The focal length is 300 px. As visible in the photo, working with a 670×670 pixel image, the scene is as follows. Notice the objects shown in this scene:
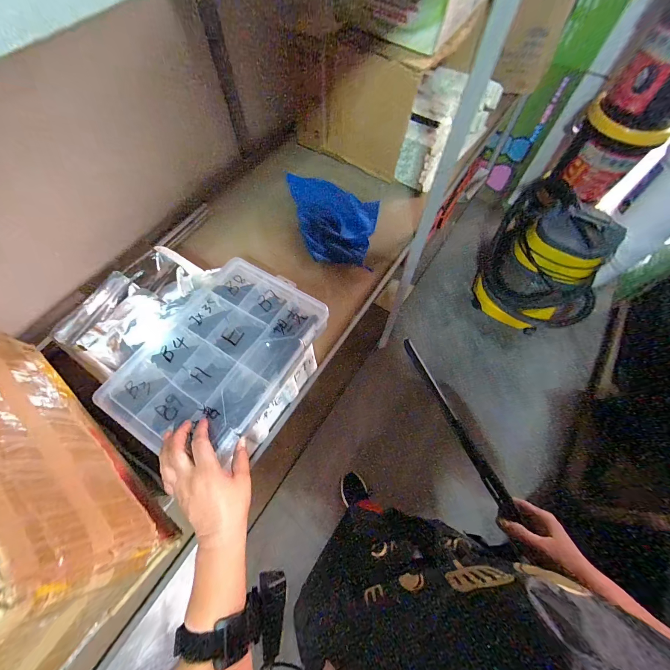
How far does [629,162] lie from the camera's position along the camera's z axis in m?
1.124

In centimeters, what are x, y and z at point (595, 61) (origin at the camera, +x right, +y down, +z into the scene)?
(106.5, -112.1, 120.9)

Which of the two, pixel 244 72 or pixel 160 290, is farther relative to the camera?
pixel 244 72

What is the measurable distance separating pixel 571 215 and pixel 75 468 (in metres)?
1.526

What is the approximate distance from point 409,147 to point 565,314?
1.013m

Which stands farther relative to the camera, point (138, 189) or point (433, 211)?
point (138, 189)

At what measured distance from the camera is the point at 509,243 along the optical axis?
134.1 centimetres

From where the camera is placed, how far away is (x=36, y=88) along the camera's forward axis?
1.828 feet

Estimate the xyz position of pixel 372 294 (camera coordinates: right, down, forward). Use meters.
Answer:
(0.093, -0.099, 0.723)

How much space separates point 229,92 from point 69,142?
391mm

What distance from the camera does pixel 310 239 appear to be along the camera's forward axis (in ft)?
2.599

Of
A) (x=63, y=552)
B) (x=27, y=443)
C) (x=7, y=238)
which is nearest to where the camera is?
(x=63, y=552)

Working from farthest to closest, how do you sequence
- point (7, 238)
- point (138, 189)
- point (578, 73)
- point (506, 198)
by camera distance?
point (506, 198) → point (578, 73) → point (138, 189) → point (7, 238)

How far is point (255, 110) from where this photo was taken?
810 mm

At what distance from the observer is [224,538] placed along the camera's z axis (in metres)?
0.315

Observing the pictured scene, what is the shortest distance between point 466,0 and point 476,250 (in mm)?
1051

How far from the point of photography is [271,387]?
0.428 metres

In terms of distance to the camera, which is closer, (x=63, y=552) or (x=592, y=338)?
(x=63, y=552)

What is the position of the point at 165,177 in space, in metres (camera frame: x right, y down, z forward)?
(-0.462, -0.430, 0.805)

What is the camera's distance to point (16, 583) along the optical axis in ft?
0.591

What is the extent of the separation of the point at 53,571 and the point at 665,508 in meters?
1.033

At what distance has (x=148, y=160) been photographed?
2.495ft

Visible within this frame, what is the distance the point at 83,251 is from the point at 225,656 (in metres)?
0.878
